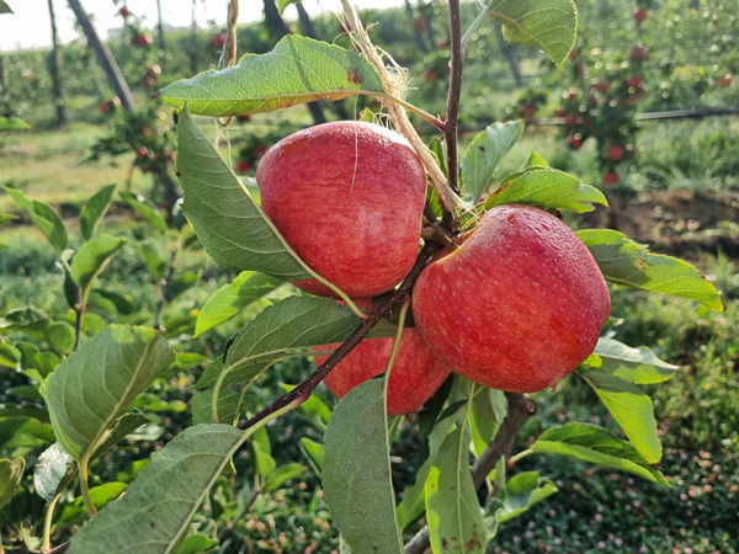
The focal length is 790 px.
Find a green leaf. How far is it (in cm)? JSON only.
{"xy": [277, 79], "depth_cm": 31.1}
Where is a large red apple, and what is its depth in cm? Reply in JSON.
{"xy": [514, 301], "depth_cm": 32.6}
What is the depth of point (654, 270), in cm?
40.0
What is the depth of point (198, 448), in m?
0.29
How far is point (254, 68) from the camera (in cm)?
30.6
